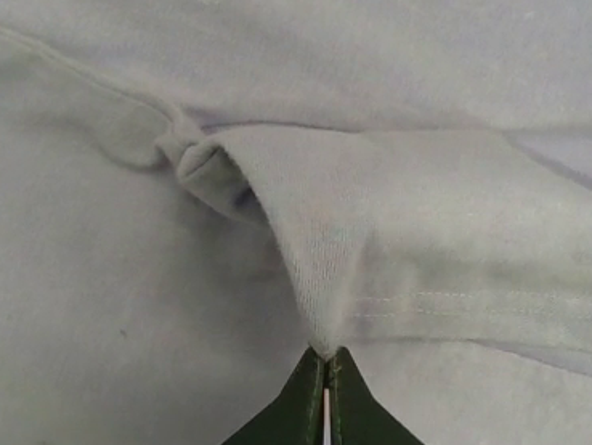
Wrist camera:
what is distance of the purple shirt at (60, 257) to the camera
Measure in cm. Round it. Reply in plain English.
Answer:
The purple shirt at (60, 257) lies at roughly 16 cm from the camera.
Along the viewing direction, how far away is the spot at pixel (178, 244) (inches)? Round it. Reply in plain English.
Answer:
The spot at pixel (178, 244) has a depth from the camera of 7 in.
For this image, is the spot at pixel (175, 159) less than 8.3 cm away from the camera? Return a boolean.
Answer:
False
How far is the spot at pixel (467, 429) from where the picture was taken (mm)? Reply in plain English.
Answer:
The spot at pixel (467, 429) appears at a camera distance of 183 mm.
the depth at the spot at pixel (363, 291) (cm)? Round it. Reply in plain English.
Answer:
In this image, the depth of the spot at pixel (363, 291) is roughly 17 cm.
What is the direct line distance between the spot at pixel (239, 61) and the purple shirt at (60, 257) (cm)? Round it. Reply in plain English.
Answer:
The spot at pixel (239, 61) and the purple shirt at (60, 257) sit about 7 cm from each other.
